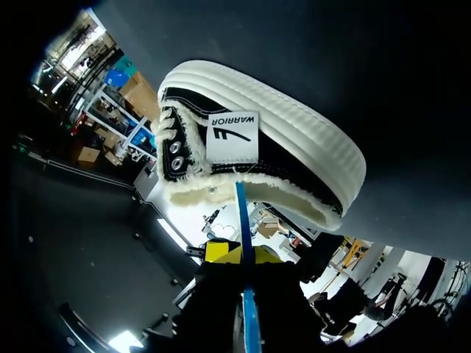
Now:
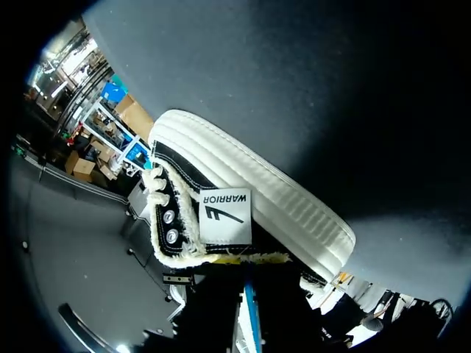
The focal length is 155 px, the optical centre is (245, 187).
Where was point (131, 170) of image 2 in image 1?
[136, 155]
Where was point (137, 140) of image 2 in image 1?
[142, 125]
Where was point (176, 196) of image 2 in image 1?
[184, 126]
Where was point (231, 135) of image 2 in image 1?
[240, 70]
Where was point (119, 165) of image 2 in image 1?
[124, 151]
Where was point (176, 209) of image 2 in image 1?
[183, 139]
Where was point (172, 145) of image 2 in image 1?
[183, 85]
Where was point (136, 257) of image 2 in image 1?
[142, 242]
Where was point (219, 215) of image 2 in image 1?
[227, 134]
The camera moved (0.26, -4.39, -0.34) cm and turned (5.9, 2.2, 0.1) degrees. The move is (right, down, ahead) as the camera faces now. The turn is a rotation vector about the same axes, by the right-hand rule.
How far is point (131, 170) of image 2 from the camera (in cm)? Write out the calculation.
In image 1: (136, 155)
Lens distortion: too large to triangulate
Depth by eye ≈ 259.3 cm
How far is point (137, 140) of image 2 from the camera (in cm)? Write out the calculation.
In image 1: (142, 125)
Lens distortion: too large to triangulate
Depth by eye ≈ 221.1 cm
